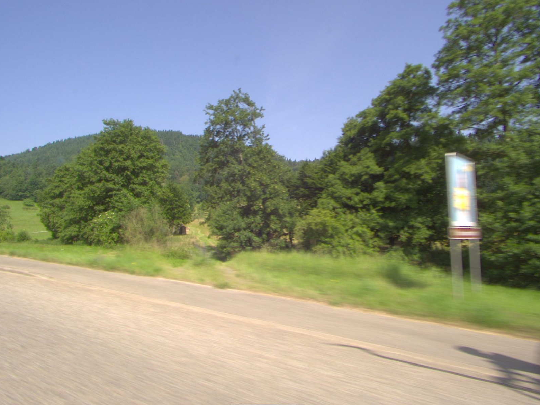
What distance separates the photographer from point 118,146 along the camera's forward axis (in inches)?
1973

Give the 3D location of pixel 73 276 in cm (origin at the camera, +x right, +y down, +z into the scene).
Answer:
(-454, 164, 756)

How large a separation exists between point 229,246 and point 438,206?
1836cm

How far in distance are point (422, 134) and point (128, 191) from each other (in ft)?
138

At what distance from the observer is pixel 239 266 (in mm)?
10184

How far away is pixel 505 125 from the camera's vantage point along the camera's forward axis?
74.6 feet

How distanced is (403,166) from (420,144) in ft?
7.68

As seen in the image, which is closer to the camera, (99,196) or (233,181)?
(233,181)

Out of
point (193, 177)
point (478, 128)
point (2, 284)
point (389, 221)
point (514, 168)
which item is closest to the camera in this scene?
point (2, 284)

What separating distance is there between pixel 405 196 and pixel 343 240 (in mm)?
5721

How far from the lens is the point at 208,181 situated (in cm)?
3925

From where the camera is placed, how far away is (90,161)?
167 feet

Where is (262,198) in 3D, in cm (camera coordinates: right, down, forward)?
(-76, -35, 3247)

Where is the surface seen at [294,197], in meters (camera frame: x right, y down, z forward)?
(2.66, -0.47, 35.71)

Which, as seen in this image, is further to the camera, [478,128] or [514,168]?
[478,128]

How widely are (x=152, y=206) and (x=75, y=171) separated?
18032 millimetres

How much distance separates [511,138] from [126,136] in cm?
4972

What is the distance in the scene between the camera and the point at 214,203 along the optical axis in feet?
128

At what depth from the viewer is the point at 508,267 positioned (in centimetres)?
1879

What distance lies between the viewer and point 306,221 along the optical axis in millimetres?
29523

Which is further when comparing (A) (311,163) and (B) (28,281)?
(A) (311,163)

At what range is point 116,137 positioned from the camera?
50885 mm

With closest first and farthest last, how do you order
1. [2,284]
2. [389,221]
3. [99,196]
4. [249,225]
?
1. [2,284]
2. [389,221]
3. [249,225]
4. [99,196]
